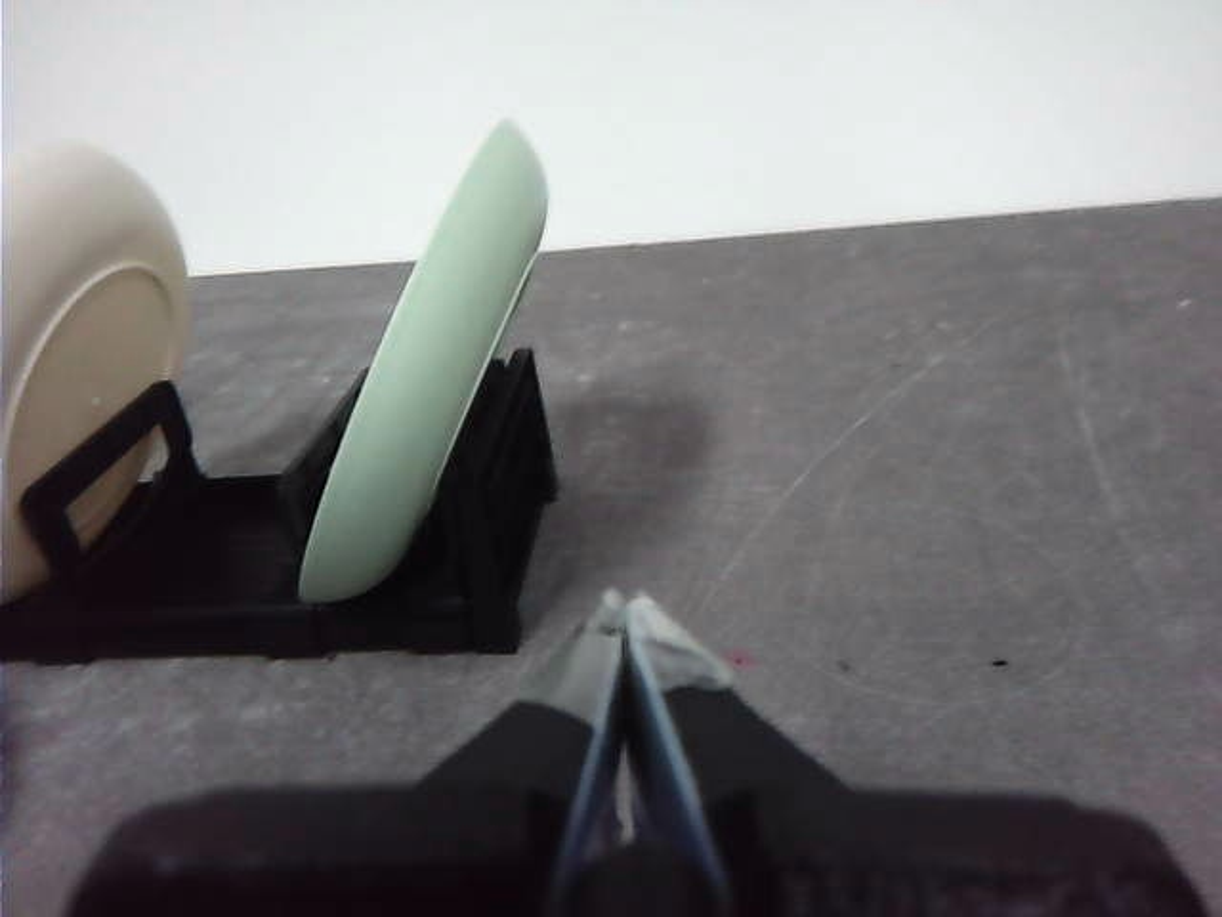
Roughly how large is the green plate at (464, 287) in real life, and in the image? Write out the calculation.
Physical size ~ 17.1 cm
Edges: (329, 601), (525, 142)
Apparent size = sqrt((525 - 329)**2 + (601 - 142)**2) = 499 px
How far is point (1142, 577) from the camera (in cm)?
32.6
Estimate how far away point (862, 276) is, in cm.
62.5
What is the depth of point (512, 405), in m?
0.349
